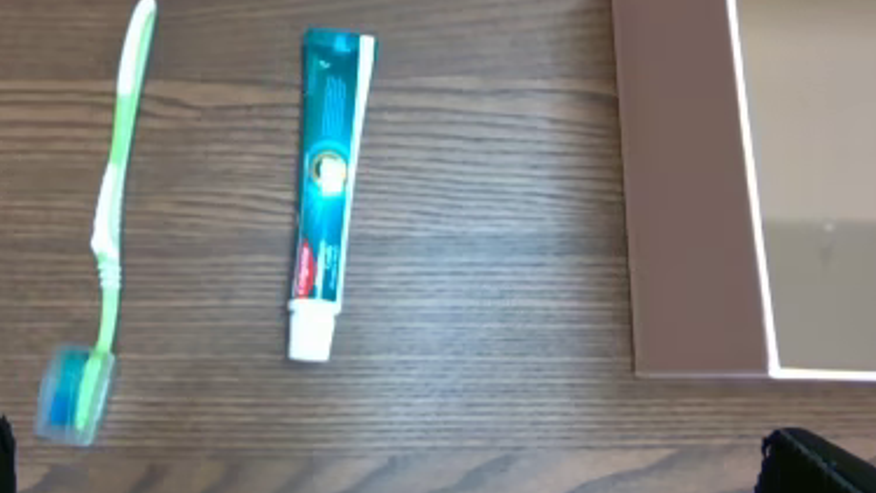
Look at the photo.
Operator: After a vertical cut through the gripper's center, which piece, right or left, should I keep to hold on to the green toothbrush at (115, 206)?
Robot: left
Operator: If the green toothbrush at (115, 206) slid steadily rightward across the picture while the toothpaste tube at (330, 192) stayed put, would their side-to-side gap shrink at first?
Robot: yes
